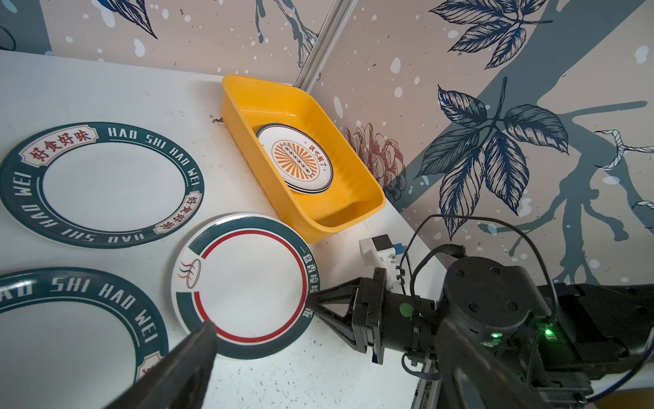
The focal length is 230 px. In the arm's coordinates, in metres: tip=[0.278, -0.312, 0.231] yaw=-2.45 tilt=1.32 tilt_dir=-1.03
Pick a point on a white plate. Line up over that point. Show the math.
White plate: at (244, 278)
Where the gripper would land: (209, 405)
Offset right in the image ≈ 0.003 m
Offset up in the image ≈ 0.121 m
Image right, in the arm's axes = (cos(yaw), sin(yaw)) = (cos(-2.45), sin(-2.45)) = (-0.770, -0.638)
Image up, in the arm's axes = (-sin(yaw), cos(yaw)) = (0.638, -0.770)
Move = offset right * image right + offset up * image up = 0.003 * (-0.770, -0.638) + 0.121 * (0.638, -0.770) = (0.075, -0.095) m
Target = tip + move = (0.278, -0.312) + (0.075, -0.095) = (0.353, -0.407) m
Distance to move = sqrt(0.075^2 + (-0.095)^2) = 0.121 m
Lined up before the move (within 0.02 m)? 0.121 >= 0.02, so no
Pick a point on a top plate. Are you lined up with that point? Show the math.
Top plate: at (298, 156)
Where the gripper would land: (209, 405)
Offset right in the image ≈ 0.047 m
Offset up in the image ≈ 0.396 m
Image right, in the arm's axes = (cos(yaw), sin(yaw)) = (cos(-2.45), sin(-2.45)) = (-0.770, -0.638)
Image up, in the arm's axes = (-sin(yaw), cos(yaw)) = (0.638, -0.770)
Move = offset right * image right + offset up * image up = 0.047 * (-0.770, -0.638) + 0.396 * (0.638, -0.770) = (0.216, -0.335) m
Target = tip + move = (0.278, -0.312) + (0.216, -0.335) = (0.494, -0.647) m
Distance to move = sqrt(0.216^2 + (-0.335)^2) = 0.399 m
Lined up (within 0.02 m)? 0.399 >= 0.02, so no
